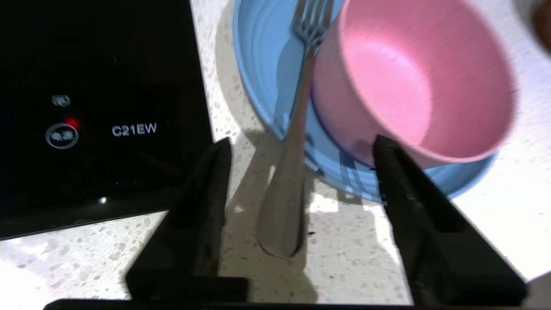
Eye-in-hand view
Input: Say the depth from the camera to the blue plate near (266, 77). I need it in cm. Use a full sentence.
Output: The camera is separated from the blue plate near (266, 77) by 17.4 cm.
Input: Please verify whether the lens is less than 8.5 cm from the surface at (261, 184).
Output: No
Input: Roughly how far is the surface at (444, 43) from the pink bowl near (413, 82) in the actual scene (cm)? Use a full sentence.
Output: The real-world distance between the surface at (444, 43) and the pink bowl near (413, 82) is approximately 3.1 cm.
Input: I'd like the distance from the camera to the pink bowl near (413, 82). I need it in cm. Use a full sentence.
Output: The pink bowl near (413, 82) is at a depth of 20.6 cm.
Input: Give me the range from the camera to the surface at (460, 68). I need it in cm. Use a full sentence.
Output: The distance from the camera to the surface at (460, 68) is 19.0 cm.
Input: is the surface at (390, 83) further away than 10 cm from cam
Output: Yes
